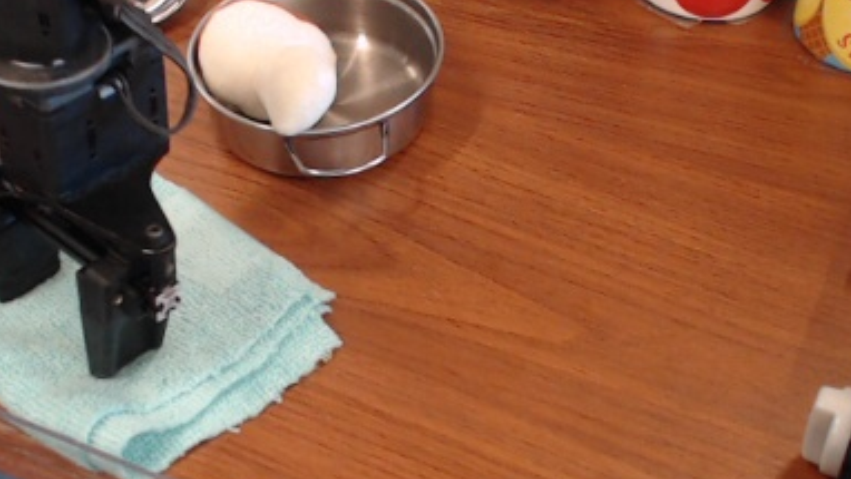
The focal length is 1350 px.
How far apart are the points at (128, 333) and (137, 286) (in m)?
0.03
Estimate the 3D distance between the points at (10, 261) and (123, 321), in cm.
6.8
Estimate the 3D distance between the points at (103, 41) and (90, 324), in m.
0.09
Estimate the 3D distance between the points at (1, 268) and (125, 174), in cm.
7.2
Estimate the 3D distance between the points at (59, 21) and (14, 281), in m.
0.13
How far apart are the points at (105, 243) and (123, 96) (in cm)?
4.7
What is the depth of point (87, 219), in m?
0.40
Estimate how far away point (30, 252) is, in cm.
46.8
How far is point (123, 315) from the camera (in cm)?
41.7
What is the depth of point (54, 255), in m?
0.48
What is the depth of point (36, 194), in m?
0.41
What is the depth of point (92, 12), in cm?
38.2
